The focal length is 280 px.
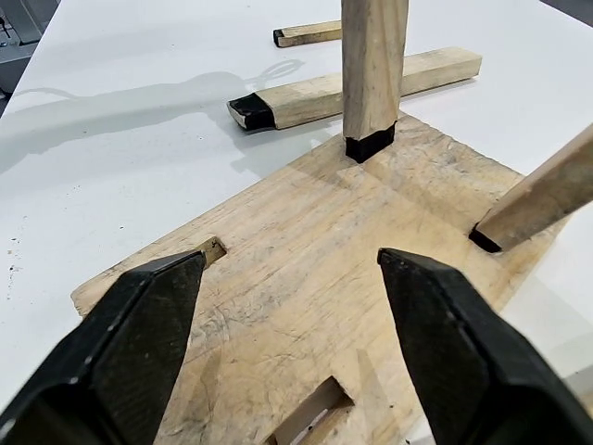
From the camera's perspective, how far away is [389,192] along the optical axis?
16.6 cm

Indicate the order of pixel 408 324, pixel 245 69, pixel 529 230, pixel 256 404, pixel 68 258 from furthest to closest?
pixel 245 69
pixel 68 258
pixel 529 230
pixel 256 404
pixel 408 324

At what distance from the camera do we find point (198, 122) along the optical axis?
25.0 centimetres

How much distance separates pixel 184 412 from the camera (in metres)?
0.105

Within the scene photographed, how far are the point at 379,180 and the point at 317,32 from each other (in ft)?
0.830

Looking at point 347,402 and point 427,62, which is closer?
point 347,402

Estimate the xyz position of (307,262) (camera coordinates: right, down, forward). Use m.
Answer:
(0.007, 0.011, 0.141)

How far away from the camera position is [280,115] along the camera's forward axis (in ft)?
0.761

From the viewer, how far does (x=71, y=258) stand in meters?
0.174

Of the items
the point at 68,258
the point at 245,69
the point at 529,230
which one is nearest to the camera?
the point at 529,230

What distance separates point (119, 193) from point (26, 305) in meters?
0.088

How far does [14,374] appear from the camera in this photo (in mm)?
137

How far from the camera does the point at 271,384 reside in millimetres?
110

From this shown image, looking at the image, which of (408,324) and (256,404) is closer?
(408,324)

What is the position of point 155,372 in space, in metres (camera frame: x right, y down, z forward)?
(-0.033, 0.032, 0.068)

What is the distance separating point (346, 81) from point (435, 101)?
0.138 m

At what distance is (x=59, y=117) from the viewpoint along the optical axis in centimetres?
26.1

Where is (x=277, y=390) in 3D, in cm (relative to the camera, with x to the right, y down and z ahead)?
(-0.6, 5.8, 10.9)

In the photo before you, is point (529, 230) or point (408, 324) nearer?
point (408, 324)

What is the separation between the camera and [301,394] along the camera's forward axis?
108 millimetres

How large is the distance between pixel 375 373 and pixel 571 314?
0.380ft

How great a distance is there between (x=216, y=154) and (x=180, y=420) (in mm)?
184

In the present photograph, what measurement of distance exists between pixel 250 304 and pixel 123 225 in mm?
116
